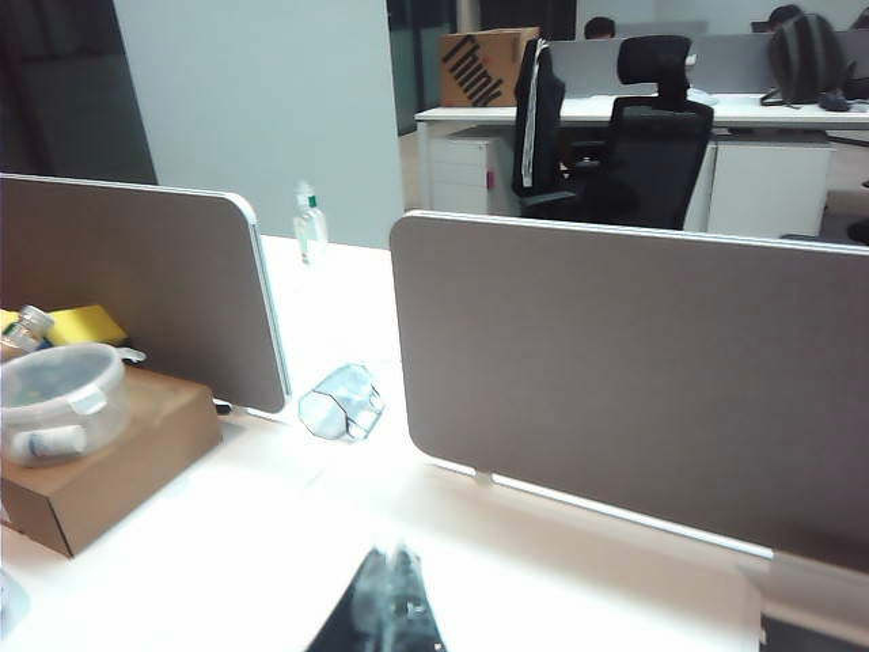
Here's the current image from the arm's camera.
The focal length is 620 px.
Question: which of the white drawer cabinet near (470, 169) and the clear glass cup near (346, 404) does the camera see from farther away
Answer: The white drawer cabinet

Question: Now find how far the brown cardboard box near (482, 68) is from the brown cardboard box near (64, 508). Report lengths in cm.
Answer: Around 325.7 cm

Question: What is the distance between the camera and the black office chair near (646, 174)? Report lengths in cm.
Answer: Around 226.0 cm

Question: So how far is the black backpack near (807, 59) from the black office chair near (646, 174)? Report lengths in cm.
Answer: Around 145.9 cm

